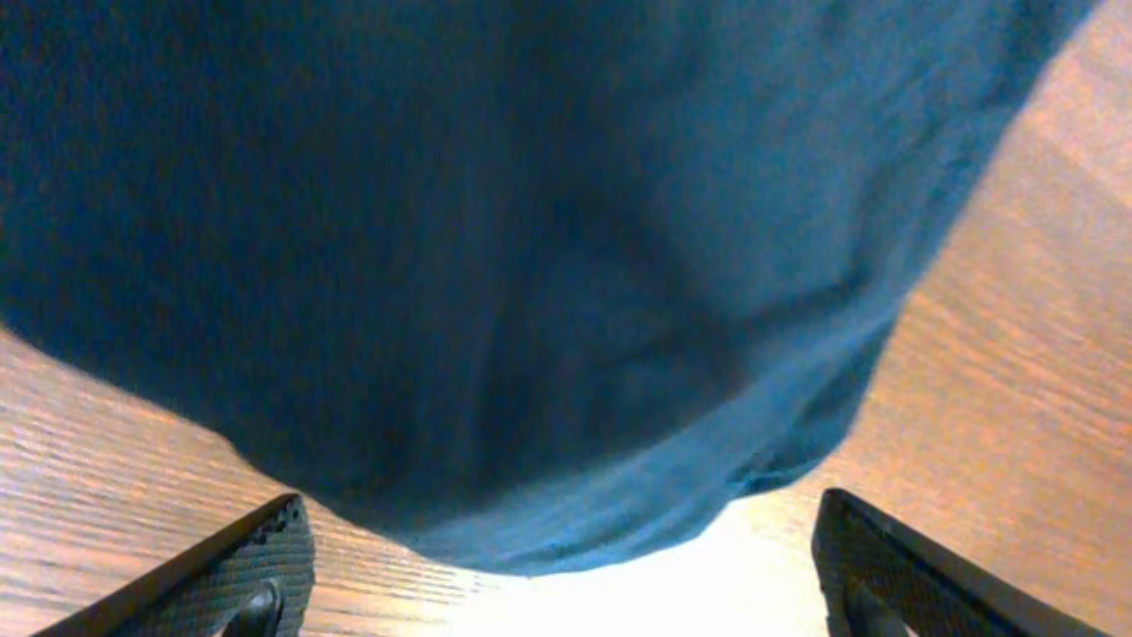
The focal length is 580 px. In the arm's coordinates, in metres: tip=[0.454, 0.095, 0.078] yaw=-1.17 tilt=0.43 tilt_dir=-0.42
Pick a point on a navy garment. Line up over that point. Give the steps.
Navy garment: pixel (497, 246)
Where the gripper would land: (473, 383)
Offset right in the image ≈ 0.009 m
Offset up in the image ≈ 0.042 m
Image right, in the arm's axes = (cos(yaw), sin(yaw)) = (cos(-1.17), sin(-1.17)) = (0.390, -0.921)
Image up, in the arm's axes = (-sin(yaw), cos(yaw)) = (0.921, 0.390)
Move = offset right × image right + offset up × image up = 0.009 × (0.390, -0.921) + 0.042 × (0.921, 0.390) = (0.042, 0.008) m
New position = tip + move = (0.454, 0.095) + (0.042, 0.008) = (0.496, 0.103) m
Length of the move = √(0.042² + 0.008²) = 0.043 m
Already lined up (within 0.02 m)? 0.043 ≥ 0.02, so no
